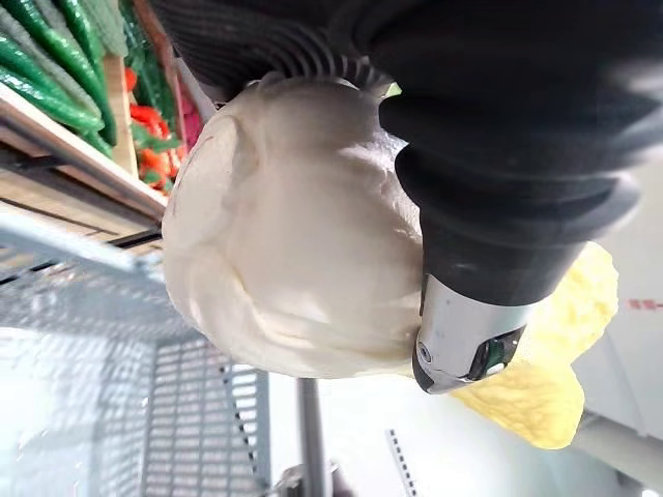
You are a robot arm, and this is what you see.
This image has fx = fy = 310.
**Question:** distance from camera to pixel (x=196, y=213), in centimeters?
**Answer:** 10.3 centimetres.

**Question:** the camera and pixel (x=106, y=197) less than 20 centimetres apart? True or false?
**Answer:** False.

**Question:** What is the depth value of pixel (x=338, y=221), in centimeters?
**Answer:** 9.3 centimetres.

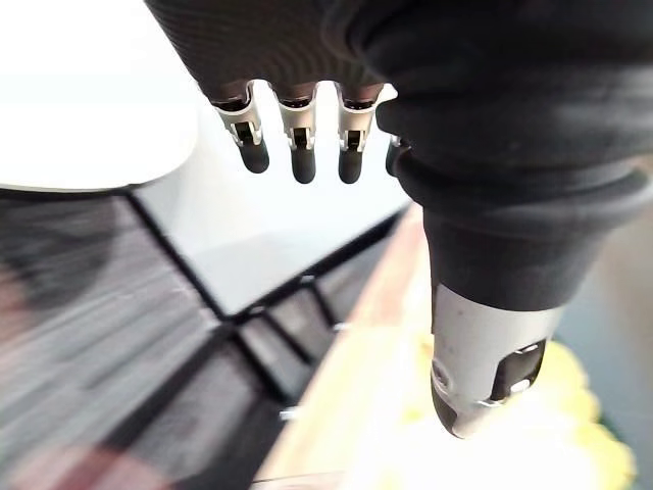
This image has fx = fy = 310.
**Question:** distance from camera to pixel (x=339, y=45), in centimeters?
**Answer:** 7.0 centimetres.

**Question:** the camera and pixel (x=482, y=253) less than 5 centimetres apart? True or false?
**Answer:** False.

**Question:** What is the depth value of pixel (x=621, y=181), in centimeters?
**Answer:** 6.0 centimetres.

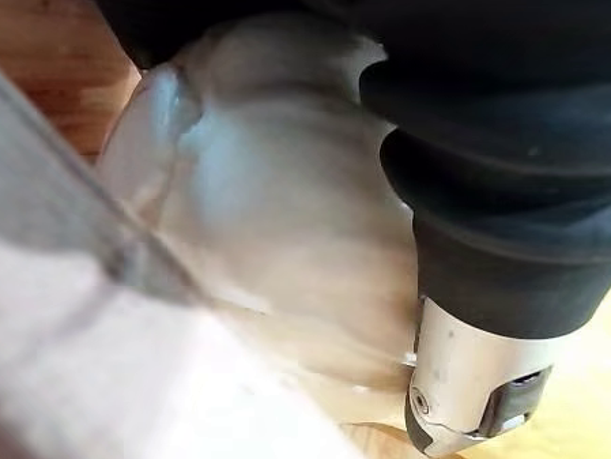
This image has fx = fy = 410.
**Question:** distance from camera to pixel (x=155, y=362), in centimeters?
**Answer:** 8.5 centimetres.

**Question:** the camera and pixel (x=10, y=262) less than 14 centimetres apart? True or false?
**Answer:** True.

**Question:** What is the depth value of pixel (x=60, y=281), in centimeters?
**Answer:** 8.7 centimetres.

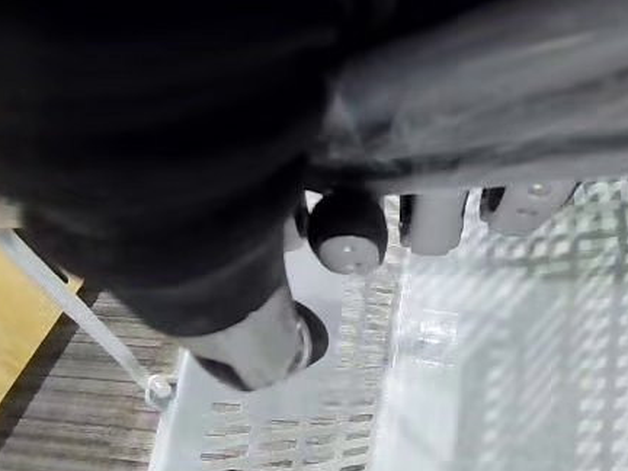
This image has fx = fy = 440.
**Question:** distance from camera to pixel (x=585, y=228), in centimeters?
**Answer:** 33.2 centimetres.

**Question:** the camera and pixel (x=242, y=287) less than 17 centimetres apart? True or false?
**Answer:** True.

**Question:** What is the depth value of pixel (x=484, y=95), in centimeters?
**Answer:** 6.2 centimetres.

